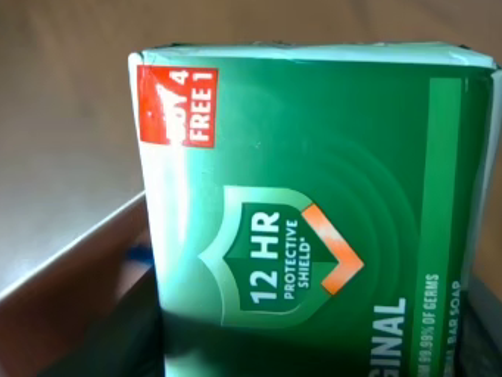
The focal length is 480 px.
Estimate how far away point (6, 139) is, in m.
0.371
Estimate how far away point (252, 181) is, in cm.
6.5
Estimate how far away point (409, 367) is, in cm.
6.7
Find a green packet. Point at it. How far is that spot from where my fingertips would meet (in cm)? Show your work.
Where the fingertips would meet: at (313, 297), depth ~ 9.5 cm
Green packet: at (317, 146), depth ~ 6.3 cm
Forward = object depth - fingertip depth = 6.3 - 9.5 = -3.2 cm
Right of the fingertips ~ 0.0 cm
Down from the fingertips ~ -3.2 cm
Total distance = sqrt(forward**2 + right**2 + down**2) = sqrt((-3.2)**2 + 0.0**2 + (-3.2)**2) = 4.5 cm
